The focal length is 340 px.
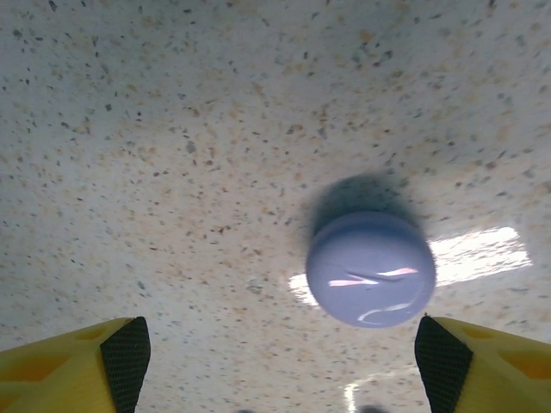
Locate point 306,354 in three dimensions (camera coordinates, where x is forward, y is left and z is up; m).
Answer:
(0.173, -0.015, -0.075)

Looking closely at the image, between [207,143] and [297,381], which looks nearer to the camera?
[207,143]

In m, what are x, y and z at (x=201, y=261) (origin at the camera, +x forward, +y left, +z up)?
(0.163, 0.036, -0.025)

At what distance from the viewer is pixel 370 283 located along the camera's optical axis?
0.407 feet

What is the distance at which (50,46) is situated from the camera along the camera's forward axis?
0.135 meters

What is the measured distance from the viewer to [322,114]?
12.3 cm

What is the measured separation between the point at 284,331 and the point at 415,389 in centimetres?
7.1

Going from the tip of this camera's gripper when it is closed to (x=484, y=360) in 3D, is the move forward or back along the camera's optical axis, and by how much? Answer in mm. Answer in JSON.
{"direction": "back", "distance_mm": 28}

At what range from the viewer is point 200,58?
0.406ft

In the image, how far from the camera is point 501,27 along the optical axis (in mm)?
100

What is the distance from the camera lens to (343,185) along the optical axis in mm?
132

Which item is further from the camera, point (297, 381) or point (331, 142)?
point (297, 381)

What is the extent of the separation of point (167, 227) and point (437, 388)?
0.409 feet

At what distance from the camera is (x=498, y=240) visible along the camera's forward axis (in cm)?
12.7

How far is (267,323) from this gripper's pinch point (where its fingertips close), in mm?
81

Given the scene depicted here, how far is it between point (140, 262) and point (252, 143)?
90mm

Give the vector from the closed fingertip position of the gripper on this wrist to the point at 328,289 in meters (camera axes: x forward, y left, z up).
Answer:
(0.036, -0.018, 0.004)

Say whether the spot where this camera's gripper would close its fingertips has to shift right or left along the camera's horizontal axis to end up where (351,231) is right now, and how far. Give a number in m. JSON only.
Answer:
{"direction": "right", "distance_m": 0.026}

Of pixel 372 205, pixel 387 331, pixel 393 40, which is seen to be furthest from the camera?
pixel 387 331

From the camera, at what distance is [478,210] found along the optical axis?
0.124 m

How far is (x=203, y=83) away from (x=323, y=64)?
1.79 inches

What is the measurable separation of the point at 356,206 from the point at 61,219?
0.148m

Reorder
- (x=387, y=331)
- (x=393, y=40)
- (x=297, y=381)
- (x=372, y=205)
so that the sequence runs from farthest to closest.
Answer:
(x=297, y=381)
(x=387, y=331)
(x=372, y=205)
(x=393, y=40)

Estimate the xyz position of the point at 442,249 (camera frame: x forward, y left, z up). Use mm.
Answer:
(133, -66, -16)

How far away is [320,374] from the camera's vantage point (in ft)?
0.579

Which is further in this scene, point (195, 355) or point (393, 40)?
point (195, 355)

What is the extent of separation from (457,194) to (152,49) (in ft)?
0.413
